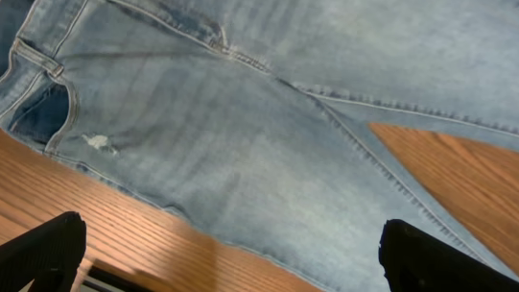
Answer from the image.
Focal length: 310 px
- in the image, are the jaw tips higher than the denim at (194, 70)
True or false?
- false
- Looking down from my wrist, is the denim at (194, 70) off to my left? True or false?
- true
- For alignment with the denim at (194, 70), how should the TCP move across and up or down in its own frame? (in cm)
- 4.7 centimeters left; 3.5 centimeters down
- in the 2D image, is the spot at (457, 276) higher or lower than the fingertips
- lower
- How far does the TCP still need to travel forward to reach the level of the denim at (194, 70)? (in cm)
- 27.6 centimeters
